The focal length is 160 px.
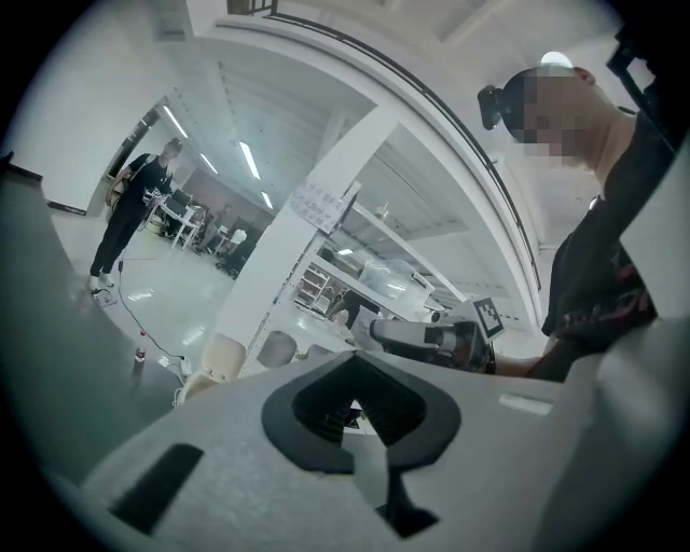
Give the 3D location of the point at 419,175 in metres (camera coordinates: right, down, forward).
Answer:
(0.825, -1.140, 1.629)

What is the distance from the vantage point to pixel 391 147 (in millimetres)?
1483

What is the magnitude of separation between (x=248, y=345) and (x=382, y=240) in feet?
3.85

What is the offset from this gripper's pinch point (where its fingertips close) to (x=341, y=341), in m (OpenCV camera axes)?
(-0.062, 0.446, 1.032)

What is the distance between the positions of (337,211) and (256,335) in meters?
0.85

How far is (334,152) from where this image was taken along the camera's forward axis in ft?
2.73

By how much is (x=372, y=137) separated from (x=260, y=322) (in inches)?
53.05

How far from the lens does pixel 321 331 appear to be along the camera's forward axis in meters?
1.12

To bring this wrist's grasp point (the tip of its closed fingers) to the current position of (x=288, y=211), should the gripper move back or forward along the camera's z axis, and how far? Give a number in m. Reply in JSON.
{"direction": "forward", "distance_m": 0.670}

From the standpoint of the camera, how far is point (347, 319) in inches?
61.32

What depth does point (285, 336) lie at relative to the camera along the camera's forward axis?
3.650ft

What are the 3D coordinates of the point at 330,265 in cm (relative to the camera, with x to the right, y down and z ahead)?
(-10.9, -4.7, 96.7)

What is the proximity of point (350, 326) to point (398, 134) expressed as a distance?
1.76 m

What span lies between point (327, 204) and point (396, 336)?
81.8 cm

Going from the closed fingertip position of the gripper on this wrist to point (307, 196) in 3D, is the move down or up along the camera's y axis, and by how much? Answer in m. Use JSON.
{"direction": "up", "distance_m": 0.462}

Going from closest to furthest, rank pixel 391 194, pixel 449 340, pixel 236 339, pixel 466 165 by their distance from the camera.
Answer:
pixel 449 340, pixel 236 339, pixel 466 165, pixel 391 194

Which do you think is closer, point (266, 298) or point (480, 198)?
point (266, 298)

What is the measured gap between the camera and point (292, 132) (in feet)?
6.04

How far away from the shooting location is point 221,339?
0.58 meters

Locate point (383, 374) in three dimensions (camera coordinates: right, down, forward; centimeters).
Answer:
(1.9, 5.5, 7.8)

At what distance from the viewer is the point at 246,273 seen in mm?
730

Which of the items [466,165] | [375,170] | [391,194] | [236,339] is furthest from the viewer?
[391,194]

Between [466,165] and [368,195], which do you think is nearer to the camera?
[466,165]

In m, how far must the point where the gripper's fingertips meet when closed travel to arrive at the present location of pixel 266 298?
0.80

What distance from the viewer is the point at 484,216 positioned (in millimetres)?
1348

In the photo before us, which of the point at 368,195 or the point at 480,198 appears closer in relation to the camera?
the point at 480,198

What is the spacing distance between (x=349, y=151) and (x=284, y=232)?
644mm
